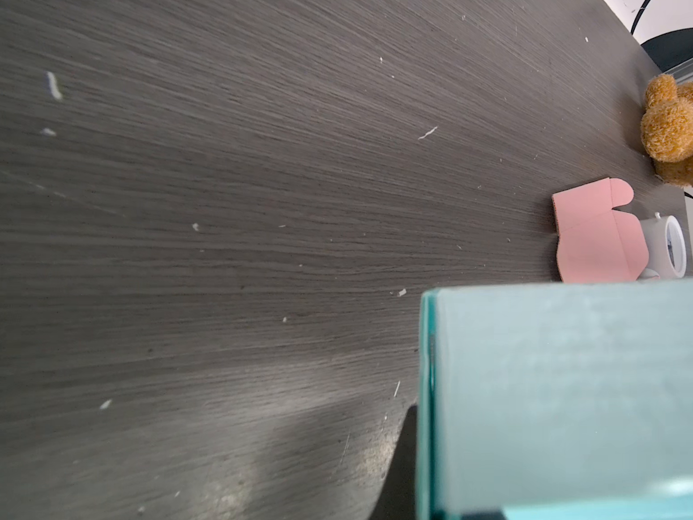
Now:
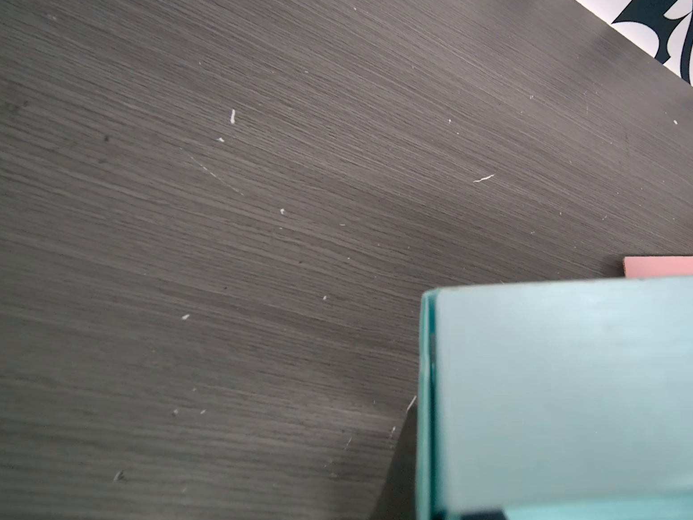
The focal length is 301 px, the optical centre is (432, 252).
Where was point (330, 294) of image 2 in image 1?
[291, 314]
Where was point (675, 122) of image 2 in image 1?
[586, 40]
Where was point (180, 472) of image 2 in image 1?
out of view
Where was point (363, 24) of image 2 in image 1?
out of view
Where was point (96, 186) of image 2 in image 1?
out of view
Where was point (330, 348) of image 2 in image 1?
[306, 371]
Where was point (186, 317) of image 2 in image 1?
[106, 407]
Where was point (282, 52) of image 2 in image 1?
out of view
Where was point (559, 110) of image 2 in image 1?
[491, 33]
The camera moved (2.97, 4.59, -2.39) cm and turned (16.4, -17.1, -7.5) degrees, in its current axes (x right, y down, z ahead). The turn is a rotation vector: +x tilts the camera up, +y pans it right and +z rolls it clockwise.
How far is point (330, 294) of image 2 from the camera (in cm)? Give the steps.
In image 1: (291, 314)
Lens distortion: small
With the camera's turn undone = (291, 314) rotated by (-16.4, 17.1, 7.5) degrees = (370, 387)
Disparity in y = 387 - 294 = 93 px
Pixels from centre = 387 - 252 = 135 px
Depth = (focal length * move down - pixels from centre * move ahead) / disparity = (301 * 4.59 - 135 * (-2.39)) / 93 = (1381.59 - (-322.65)) / 93 = 1704.24 / 93 = 18.3 cm
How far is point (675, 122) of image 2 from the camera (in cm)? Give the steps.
In image 1: (586, 40)
Lens distortion: small, but non-square pixels can throw off triangulation
Depth by eye ~ 42.3 cm
